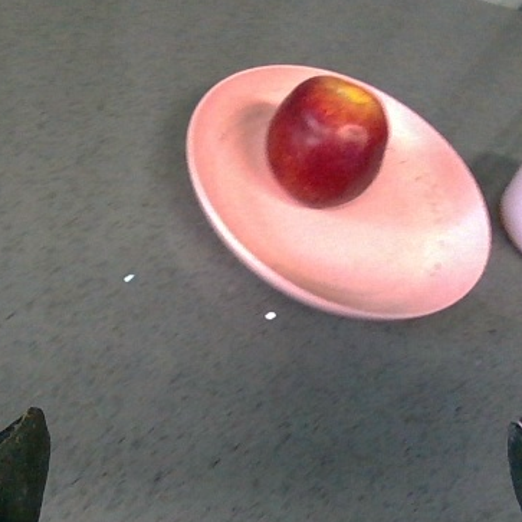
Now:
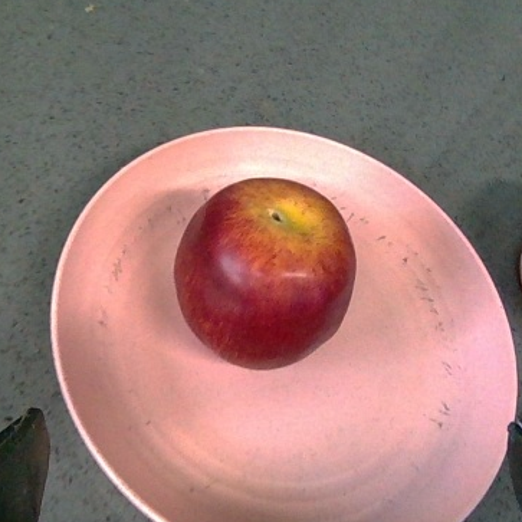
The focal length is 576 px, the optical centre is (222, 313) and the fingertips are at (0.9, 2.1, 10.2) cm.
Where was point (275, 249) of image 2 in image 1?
[341, 106]
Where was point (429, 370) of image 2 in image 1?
[428, 242]
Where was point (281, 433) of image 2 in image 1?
[324, 251]
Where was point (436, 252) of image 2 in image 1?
[440, 174]
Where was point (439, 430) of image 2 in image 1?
[431, 277]
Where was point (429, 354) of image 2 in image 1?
[429, 234]
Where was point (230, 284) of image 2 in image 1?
[310, 126]
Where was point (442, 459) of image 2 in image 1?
[431, 289]
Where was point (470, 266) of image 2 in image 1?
[463, 183]
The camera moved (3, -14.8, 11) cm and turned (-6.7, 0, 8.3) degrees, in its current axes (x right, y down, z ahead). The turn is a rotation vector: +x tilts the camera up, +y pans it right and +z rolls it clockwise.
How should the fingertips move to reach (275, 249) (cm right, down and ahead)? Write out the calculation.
In image 1: (341, 106)
Lens distortion: small
With the camera's turn undone = (341, 106) rotated by (6.7, 0, -8.3) degrees = (309, 10)
Shift in y = 10 − 249 = -239 px
Pixels from centre = 10 − 313 = -303 px
Depth = (focal length × move down − pixels from centre × move ahead) / shift = (576 × (-14.8) − (-303) × 11) / (-239) = (-8524.8 − (-3333)) / (-239) = -5191.8 / (-239) = 21.7 cm
Right of the camera = (x − centre x) × depth / focal length = (275 − 222) × 21.7 / 576 = 2.0 cm
Down from the camera = (y − centre y) × depth / focal length = (249 − 313) × 21.7 / 576 = -2.4 cm
Offset = (right, down, depth) − fingertips = (2.0, -2.4, 21.7) − (0.9, 2.1, 10.2) = (1.1, -4.5, 11.5) cm
Would the fingertips close on that exact spot? no
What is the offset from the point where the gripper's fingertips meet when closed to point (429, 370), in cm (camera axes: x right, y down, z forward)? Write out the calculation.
In image 1: (428, 242)
Lens distortion: small
With the camera's turn undone = (428, 242) rotated by (6.7, 0, -8.3) degrees = (415, 142)
Shift in y = 142 − 370 = -228 px
Pixels from centre = 142 − 313 = -171 px
Depth = (focal length × move down − pixels from centre × move ahead) / shift = (576 × (-14.8) − (-171) × 11) / (-228) = (-8524.8 − (-1881)) / (-228) = -6643.8 / (-228) = 29.1 cm
Right of the camera = (x − centre x) × depth / focal length = (429 − 222) × 29.1 / 576 = 10.5 cm
Down from the camera = (y − centre y) × depth / focal length = (370 − 313) × 29.1 / 576 = 2.9 cm
Offset = (right, down, depth) − fingertips = (10.5, 2.9, 29.1) − (0.9, 2.1, 10.2) = (9.6, 0.8, 18.9) cm
Would the fingertips close on that exact spot? no
